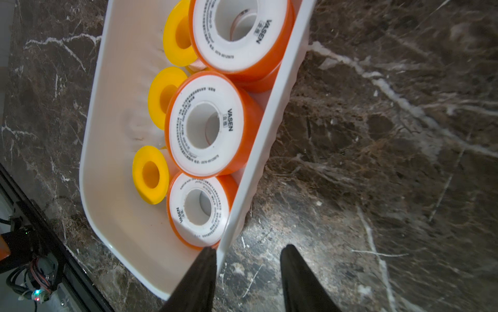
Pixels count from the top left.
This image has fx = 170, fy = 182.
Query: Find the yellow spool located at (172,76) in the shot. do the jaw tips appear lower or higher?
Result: lower
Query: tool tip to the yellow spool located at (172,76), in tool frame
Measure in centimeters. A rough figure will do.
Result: left: 7, then up: 8, then forward: 12
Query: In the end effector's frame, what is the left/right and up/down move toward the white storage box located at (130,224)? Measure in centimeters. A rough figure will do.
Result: left: 12, then down: 5
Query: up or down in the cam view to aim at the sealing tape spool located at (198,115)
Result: up
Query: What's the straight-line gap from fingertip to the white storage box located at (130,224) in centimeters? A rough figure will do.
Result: 14
